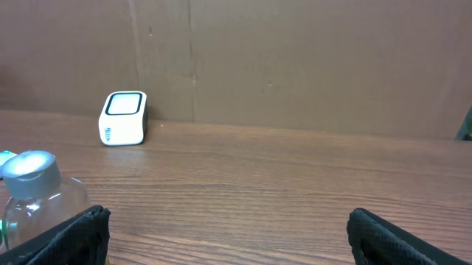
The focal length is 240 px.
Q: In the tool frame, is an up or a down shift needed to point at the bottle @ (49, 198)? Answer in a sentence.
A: Move the gripper down.
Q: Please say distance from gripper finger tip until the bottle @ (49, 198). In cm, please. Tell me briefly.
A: 16.3 centimetres from the fingertips.
